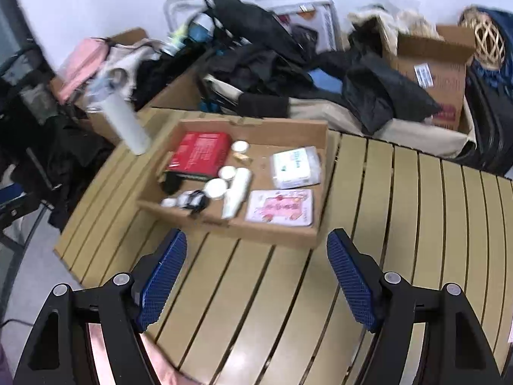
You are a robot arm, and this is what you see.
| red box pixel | (200, 152) |
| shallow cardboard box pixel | (231, 225) |
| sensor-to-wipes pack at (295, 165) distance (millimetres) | 388 |
